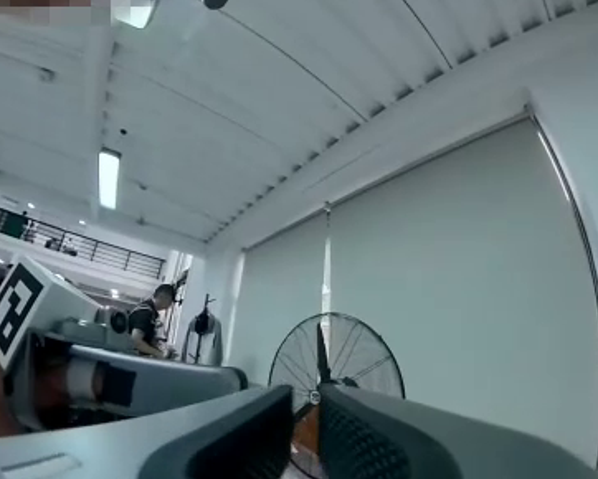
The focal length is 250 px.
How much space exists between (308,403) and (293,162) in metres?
1.986

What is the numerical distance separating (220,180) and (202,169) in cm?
23.6

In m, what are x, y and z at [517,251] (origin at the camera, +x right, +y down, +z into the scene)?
(1.081, 0.037, 0.993)

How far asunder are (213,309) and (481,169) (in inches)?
134.06

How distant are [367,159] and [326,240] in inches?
30.47

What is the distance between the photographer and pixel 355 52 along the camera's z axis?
132.9cm

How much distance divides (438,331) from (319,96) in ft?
5.554

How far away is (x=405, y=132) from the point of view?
1.549m

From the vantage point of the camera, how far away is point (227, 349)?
9.868 feet

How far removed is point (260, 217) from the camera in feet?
9.324

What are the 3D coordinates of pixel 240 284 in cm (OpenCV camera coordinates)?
(-80.4, 61.3, 332.1)

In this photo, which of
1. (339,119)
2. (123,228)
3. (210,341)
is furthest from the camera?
(123,228)

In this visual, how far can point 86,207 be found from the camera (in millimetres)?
3191

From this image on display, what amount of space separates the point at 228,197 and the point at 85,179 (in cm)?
192.8

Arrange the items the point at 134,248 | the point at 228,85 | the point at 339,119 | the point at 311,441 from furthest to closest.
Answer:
the point at 134,248 > the point at 339,119 > the point at 228,85 > the point at 311,441

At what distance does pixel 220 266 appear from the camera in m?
3.602

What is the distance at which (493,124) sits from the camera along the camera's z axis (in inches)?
48.91

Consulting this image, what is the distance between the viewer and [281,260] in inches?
105.50

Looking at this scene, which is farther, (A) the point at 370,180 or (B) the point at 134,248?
(B) the point at 134,248

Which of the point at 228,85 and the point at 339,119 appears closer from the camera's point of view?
the point at 228,85

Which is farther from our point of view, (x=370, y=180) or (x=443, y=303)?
(x=370, y=180)

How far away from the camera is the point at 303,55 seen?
1.385 meters

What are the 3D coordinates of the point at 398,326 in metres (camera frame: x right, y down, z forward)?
(0.606, 0.518, 1.383)
